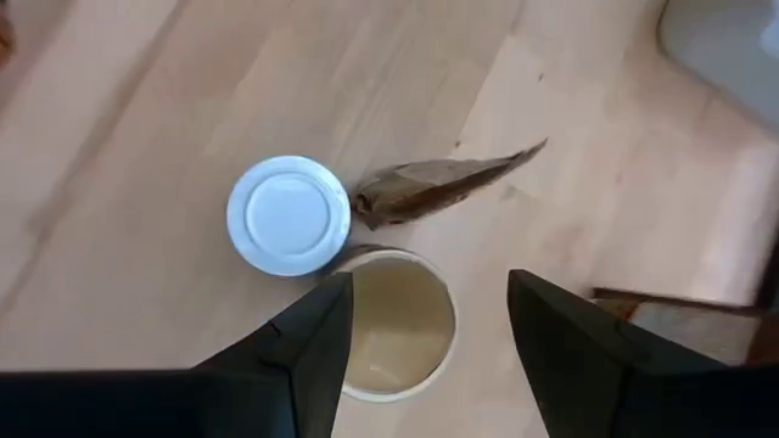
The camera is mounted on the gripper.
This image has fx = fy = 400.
If a tool sweeps the dark sachet @ (444,183) leftward in the camera image, does the dark sachet @ (444,183) get closer to the white-lidded jar @ (289,215)?
Yes
If a spotlight sweeping sideways lit the dark sachet @ (444,183) first and then the white-lidded jar @ (289,215), which way was it moving, left or right?
Left
Counting pixel rows from the top of the image, which of the tan-lidded jar @ (392,319) or the white-lidded jar @ (289,215) has the lower row index?
The white-lidded jar
